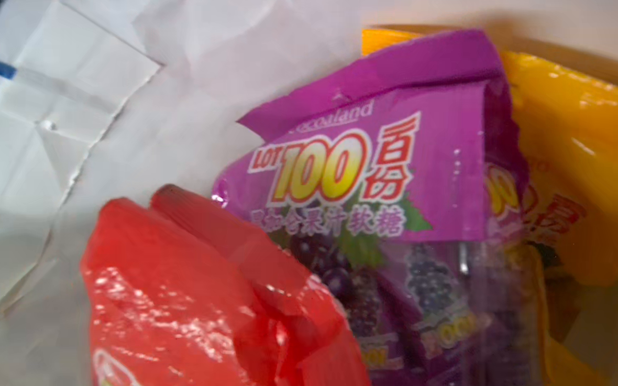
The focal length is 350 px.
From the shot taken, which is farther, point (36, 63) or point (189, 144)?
point (189, 144)

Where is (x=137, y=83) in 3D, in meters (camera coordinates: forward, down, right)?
(0.166, -0.044, -0.075)

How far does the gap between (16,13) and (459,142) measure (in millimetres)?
159

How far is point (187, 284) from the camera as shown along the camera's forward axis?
0.077m

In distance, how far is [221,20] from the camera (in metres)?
0.152

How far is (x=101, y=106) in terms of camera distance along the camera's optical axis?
16.7 cm

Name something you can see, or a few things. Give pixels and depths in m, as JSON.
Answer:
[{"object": "yellow packet", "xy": [614, 172], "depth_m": 0.109}, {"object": "purple grape packet", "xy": [368, 172], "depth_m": 0.118}]

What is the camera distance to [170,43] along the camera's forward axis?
0.157 m

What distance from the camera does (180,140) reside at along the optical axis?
0.621 feet

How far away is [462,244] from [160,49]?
13.9 centimetres

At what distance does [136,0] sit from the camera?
0.141m

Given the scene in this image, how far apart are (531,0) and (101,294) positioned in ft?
0.467

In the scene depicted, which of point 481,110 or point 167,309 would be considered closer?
point 167,309

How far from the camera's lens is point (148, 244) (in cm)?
8.2

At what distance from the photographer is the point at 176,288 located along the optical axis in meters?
0.077

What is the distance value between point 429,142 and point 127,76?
13.0 cm

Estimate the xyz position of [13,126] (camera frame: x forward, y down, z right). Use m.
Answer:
(0.157, -0.025, -0.123)

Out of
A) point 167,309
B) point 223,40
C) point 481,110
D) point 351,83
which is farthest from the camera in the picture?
point 223,40
